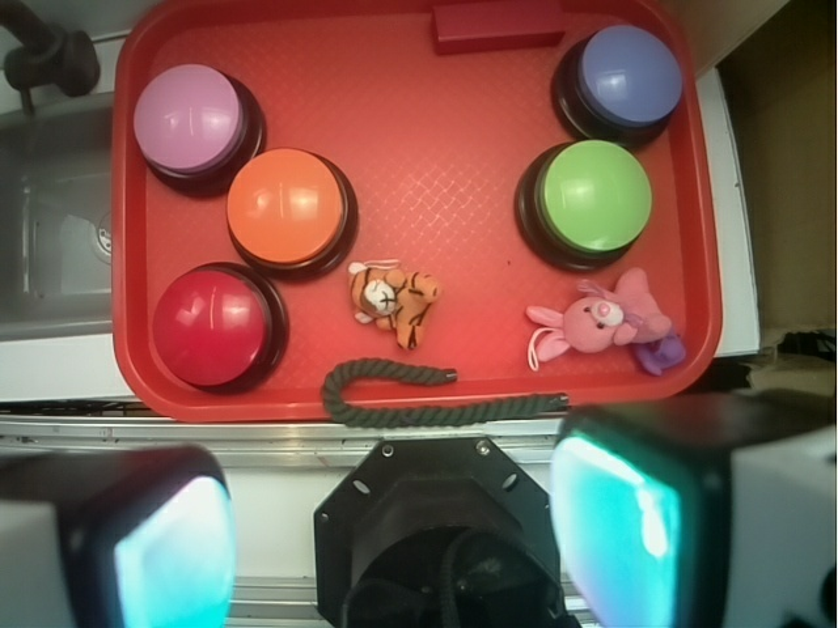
width across the orange button at (x=284, y=206) (cm)	8
range the tiger at (x=394, y=298) to the orange button at (x=284, y=206) (cm)	9
depth reading for the tiger at (x=394, y=298) (cm)	27
